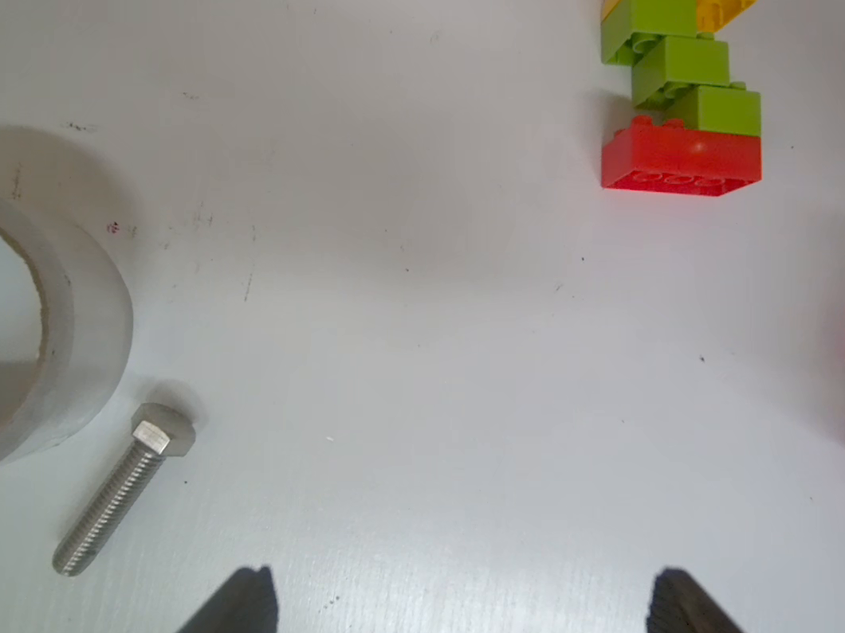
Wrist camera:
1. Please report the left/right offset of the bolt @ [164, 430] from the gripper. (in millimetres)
left: 113 mm
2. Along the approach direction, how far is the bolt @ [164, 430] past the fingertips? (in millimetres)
97 mm
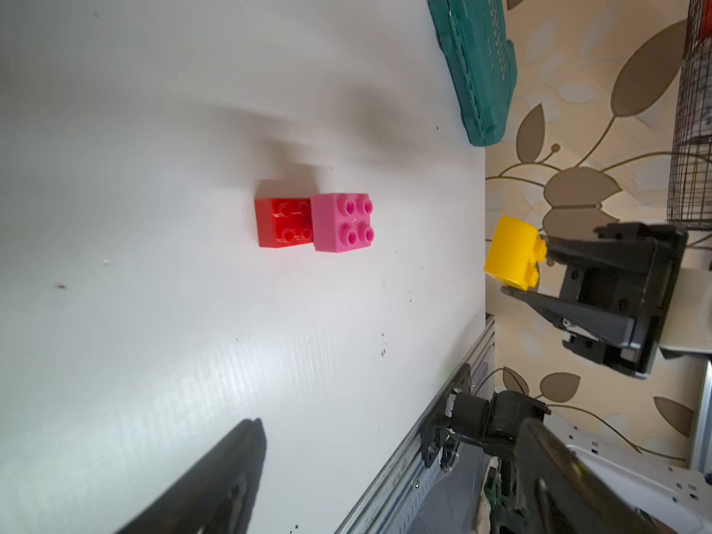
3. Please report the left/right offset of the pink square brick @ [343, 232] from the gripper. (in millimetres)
left: 27 mm
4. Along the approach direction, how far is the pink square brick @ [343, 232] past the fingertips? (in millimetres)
99 mm
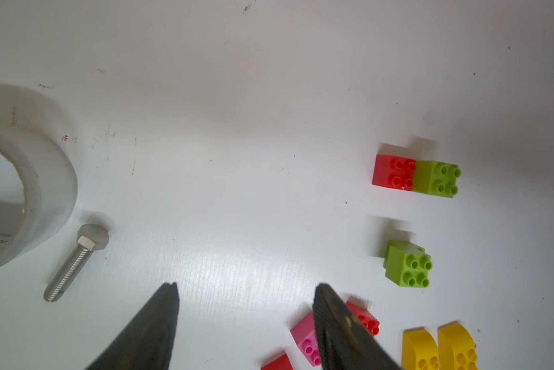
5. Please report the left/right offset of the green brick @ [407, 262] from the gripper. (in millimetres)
right: 166 mm
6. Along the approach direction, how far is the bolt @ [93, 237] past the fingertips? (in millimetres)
77 mm
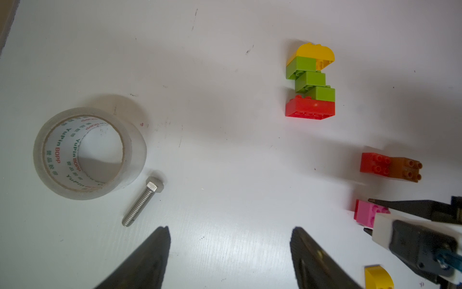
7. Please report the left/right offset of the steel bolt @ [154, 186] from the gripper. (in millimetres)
left: 96 mm
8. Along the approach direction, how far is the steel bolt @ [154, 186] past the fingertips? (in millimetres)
99 mm
